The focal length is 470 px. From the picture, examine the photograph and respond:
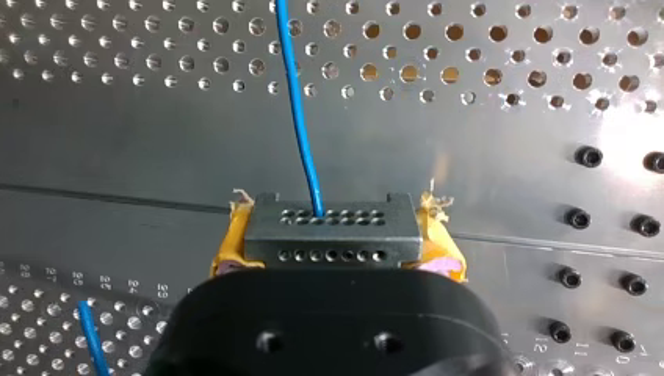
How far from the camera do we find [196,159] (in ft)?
0.885

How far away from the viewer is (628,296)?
0.236m

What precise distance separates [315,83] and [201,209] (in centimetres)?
10.0

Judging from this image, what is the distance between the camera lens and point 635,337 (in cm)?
23.9

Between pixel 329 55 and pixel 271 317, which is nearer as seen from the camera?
pixel 271 317

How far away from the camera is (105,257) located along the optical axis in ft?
0.974

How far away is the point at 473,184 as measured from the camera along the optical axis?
0.241m

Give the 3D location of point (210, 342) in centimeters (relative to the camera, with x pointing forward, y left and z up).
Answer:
(7.2, 1.8, -2.3)

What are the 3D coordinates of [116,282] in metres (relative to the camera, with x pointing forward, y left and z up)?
(0.299, 0.136, -0.057)

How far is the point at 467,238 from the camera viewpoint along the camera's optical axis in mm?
247

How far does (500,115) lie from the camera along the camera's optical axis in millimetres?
231

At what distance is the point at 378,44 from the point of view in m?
0.236

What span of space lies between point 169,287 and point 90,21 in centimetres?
16.2

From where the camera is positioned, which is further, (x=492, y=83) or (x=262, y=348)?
(x=492, y=83)

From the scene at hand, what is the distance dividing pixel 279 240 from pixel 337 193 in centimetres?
14.7

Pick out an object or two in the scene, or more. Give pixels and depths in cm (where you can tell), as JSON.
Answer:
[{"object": "connector", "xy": [329, 231], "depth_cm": 11.3}, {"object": "blue cable", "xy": [303, 118]}]

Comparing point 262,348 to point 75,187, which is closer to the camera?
point 262,348

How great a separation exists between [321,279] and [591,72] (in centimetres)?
19.6
